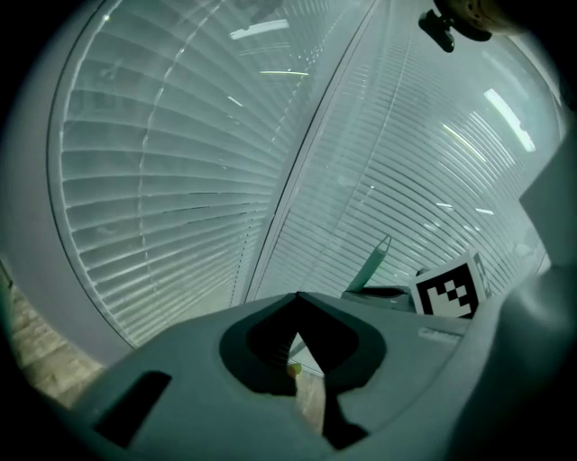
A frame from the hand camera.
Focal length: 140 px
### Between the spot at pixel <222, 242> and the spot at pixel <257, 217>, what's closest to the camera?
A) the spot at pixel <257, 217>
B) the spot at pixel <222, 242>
B

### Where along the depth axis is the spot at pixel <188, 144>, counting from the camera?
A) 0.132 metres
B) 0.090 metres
A

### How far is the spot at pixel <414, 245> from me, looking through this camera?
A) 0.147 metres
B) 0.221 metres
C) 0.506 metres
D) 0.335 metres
D

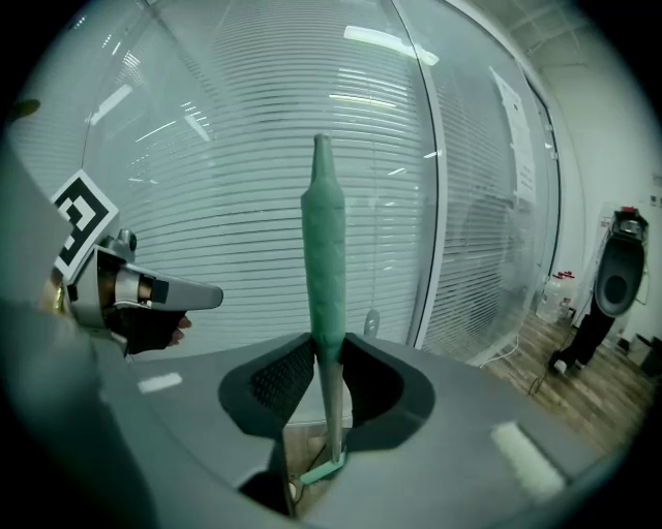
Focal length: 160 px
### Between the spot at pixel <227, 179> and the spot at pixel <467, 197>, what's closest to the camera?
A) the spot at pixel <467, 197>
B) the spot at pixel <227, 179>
B

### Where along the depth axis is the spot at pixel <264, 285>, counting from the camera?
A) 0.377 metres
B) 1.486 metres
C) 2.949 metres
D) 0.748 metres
A

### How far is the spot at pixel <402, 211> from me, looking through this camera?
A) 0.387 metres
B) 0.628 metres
A

